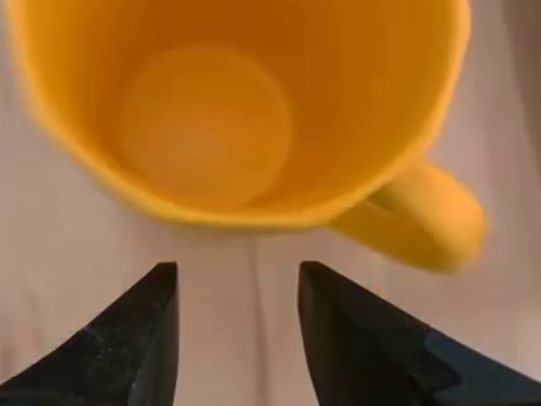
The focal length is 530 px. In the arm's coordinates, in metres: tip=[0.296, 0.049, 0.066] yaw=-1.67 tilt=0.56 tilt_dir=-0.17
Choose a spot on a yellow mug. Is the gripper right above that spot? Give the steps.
Yellow mug: pixel (269, 136)
Going straight down, the gripper lands at: (217, 285)
Gap right in the picture ≈ 0.017 m
Gap up in the picture ≈ 0.049 m
Picture right, in the arm's axes = (cos(yaw), sin(yaw)) = (cos(-1.67), sin(-1.67)) = (-0.099, -0.995)
Picture up, in the arm's axes = (-sin(yaw), cos(yaw)) = (0.995, -0.099)
Move = gap right · picture right + gap up · picture up = 0.017 · (-0.099, -0.995) + 0.049 · (0.995, -0.099) = (0.047, -0.022) m
New position = tip + move = (0.296, 0.049) + (0.047, -0.022) = (0.343, 0.027) m
Distance to move = √(0.047² + (-0.022)²) = 0.052 m
Lined up (within 0.02 m)? 0.052 ≥ 0.02, so no
